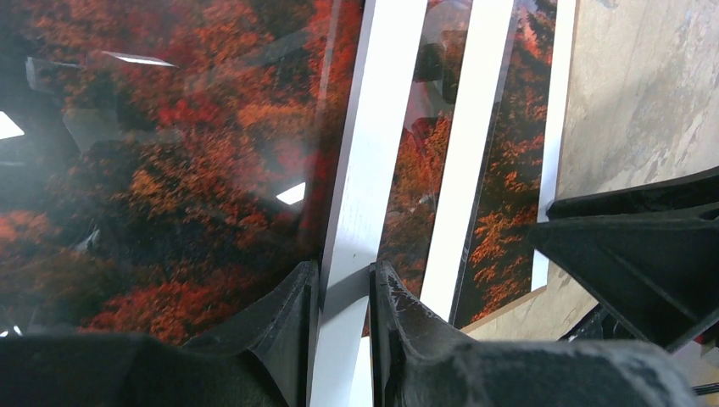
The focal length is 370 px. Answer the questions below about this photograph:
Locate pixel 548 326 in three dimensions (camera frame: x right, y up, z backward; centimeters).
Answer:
(14.3, -9.3, -28.2)

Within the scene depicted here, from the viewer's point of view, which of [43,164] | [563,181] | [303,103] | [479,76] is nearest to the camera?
[43,164]

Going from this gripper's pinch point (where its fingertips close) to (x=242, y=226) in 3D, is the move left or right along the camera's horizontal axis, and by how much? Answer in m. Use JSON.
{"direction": "left", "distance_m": 0.037}

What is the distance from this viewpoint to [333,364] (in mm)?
162

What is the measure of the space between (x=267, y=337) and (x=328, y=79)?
0.097 m

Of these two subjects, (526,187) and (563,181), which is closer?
(526,187)

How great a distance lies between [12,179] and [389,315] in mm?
108

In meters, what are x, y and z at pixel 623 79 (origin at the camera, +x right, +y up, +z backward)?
(0.177, 0.087, -0.246)

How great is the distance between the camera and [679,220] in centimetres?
15.1

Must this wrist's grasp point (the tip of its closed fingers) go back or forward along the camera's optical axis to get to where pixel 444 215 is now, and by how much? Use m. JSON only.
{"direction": "forward", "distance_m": 0.040}

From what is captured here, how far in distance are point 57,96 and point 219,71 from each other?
1.72 inches

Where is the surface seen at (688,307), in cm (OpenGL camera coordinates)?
(14.2, -4.4, -15.9)

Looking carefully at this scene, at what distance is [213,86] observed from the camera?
11.7 centimetres

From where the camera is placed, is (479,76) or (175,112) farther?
(479,76)

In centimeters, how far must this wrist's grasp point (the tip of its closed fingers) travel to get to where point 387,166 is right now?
4.7

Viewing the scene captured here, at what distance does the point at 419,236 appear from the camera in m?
0.183

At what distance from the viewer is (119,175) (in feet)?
0.362

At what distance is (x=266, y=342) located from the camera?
0.231ft

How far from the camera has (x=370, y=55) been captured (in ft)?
0.460

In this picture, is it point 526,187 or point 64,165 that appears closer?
point 64,165

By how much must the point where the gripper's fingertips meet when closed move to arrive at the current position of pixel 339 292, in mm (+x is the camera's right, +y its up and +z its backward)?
(-3, -12, -8)

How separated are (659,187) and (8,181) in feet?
0.889

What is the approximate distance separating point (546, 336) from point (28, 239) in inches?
12.38

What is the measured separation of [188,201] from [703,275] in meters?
0.208

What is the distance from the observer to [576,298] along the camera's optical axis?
295 millimetres

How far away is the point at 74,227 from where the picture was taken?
0.354 feet

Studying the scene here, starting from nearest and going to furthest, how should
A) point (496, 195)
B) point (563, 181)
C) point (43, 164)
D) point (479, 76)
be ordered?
point (43, 164)
point (479, 76)
point (496, 195)
point (563, 181)
